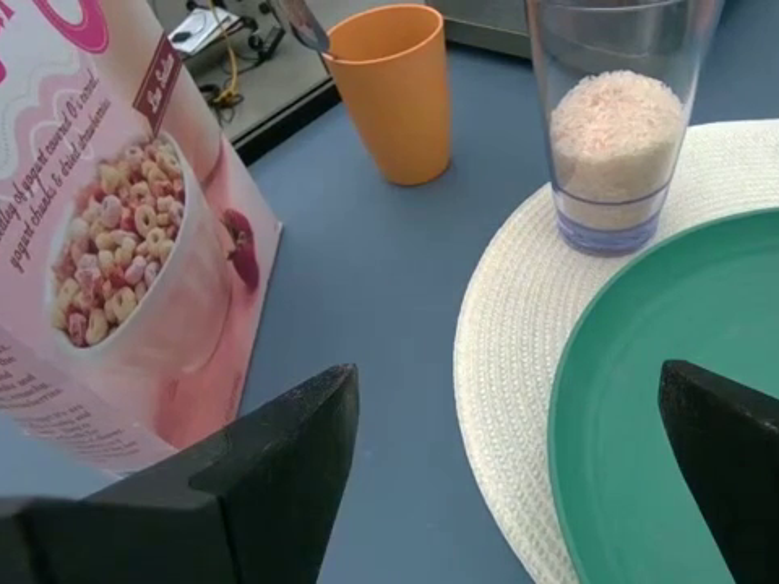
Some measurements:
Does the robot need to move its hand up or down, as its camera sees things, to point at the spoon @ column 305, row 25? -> Up.
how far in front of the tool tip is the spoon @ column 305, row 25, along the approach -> 0.233 metres.
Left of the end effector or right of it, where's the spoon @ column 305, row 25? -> Left.
